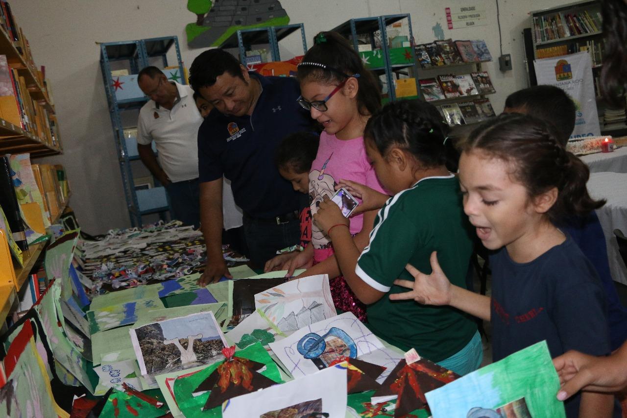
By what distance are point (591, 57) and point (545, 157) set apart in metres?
7.54

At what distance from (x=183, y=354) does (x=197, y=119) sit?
140 inches

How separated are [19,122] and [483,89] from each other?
6.24m

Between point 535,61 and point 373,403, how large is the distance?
23.4 feet

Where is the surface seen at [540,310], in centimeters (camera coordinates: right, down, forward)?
(45, 20, 108)

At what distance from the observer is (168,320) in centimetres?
153

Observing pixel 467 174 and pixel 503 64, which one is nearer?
pixel 467 174

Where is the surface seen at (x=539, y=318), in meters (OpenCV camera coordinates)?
(0.45, 0.22, 1.09)

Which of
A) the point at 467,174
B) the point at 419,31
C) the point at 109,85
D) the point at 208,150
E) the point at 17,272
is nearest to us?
the point at 467,174

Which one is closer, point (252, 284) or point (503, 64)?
point (252, 284)

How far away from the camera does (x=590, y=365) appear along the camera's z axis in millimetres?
973

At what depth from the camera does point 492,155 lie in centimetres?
107

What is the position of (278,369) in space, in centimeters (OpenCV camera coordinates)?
(-8, 38, 126)

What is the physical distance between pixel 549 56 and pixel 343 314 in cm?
728

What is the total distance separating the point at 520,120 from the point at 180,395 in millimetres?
925

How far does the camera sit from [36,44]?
5469mm

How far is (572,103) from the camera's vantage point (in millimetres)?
2141

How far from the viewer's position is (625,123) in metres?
7.33

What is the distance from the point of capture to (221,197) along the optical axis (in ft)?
8.48

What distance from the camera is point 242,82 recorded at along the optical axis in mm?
2342

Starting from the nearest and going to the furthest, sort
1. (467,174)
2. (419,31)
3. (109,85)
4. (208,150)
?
1. (467,174)
2. (208,150)
3. (109,85)
4. (419,31)

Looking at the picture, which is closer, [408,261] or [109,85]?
[408,261]

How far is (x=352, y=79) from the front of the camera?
1825 millimetres
